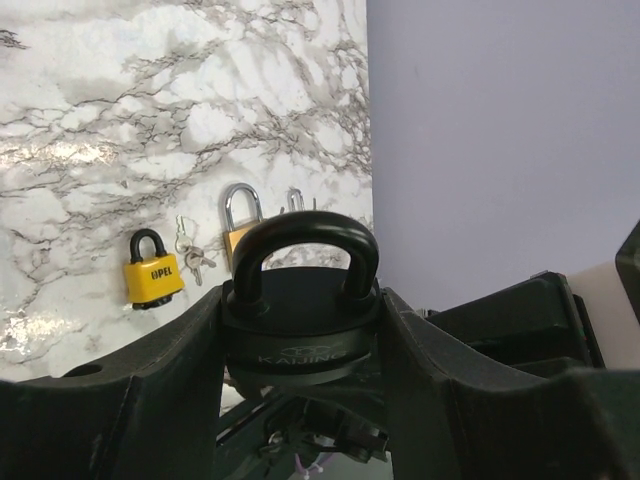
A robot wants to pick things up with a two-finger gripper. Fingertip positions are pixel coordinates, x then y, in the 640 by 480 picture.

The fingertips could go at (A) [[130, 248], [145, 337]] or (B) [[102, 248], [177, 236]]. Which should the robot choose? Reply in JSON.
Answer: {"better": "B", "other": "slips"}

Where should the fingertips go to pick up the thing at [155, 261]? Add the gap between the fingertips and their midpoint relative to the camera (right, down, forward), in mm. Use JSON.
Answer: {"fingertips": [[108, 288], [179, 250]], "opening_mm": 77, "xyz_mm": [-164, 22, 362]}

